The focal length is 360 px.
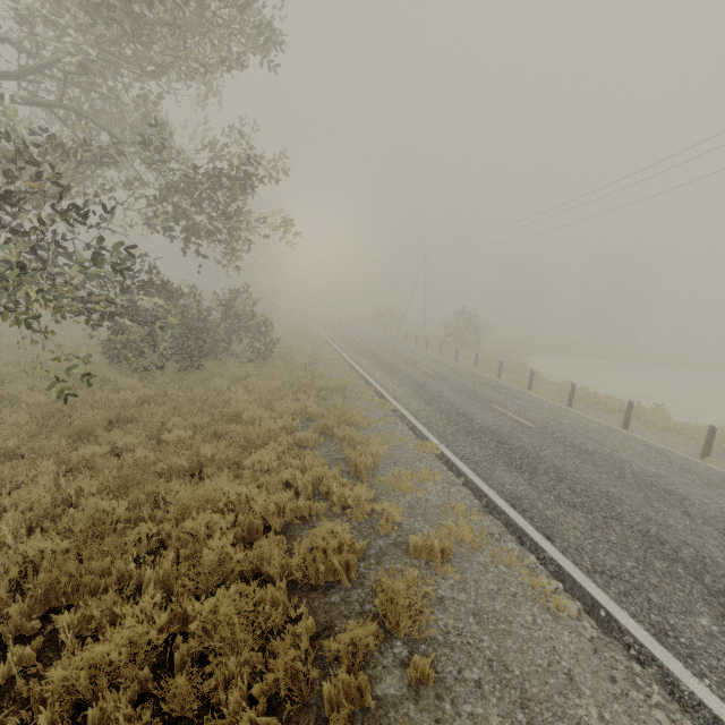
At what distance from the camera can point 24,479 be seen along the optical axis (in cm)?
582

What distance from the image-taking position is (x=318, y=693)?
3207 millimetres

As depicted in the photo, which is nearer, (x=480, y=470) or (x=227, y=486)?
(x=227, y=486)

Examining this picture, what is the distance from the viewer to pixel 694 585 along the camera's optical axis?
488 cm

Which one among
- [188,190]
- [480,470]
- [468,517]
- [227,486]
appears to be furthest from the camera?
[188,190]

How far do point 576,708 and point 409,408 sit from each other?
348 inches

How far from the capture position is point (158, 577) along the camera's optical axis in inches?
169

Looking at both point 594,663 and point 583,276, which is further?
point 583,276

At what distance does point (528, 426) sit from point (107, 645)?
10.7m

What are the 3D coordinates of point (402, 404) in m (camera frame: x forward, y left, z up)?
(12.41, -1.38, -1.45)

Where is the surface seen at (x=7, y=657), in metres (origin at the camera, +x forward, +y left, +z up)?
(3.51, 3.44, -2.86)

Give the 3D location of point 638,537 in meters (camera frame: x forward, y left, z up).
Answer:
(5.84, -4.44, -2.82)

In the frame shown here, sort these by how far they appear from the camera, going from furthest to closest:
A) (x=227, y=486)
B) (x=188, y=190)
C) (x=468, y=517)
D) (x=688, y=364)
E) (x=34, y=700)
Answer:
(x=688, y=364) → (x=188, y=190) → (x=468, y=517) → (x=227, y=486) → (x=34, y=700)

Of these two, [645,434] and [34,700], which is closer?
[34,700]

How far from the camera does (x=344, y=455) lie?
8.33 m

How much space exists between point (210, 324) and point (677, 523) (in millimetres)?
15250

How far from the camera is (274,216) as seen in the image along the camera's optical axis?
9547 mm

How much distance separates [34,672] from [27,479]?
352 centimetres

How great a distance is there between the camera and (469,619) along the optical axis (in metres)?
4.26

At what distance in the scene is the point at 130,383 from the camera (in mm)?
10734

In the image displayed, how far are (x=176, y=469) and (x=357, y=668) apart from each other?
14.8ft
